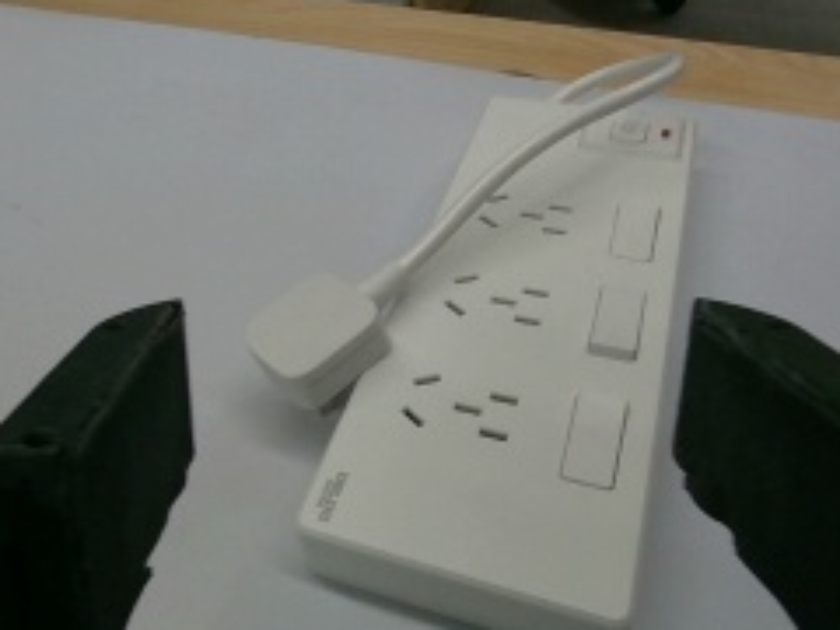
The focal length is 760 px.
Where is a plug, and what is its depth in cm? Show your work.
Pixel: (316, 337)
Opposite edges: (274, 377), (365, 295)
Size in pixels = sqrt((365 - 274)**2 + (377 - 295)**2) = 122 px
Real size ~ 3.7 cm
Depth = focal length * real size / size in pixels = 760 * 3.7 / 122 = 23.0 cm
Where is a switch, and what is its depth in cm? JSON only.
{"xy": [600, 411], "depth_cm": 21.3}
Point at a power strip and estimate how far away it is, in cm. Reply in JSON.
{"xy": [470, 516], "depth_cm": 19.5}
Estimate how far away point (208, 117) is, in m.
0.388
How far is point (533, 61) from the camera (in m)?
0.436
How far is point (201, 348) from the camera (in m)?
0.277
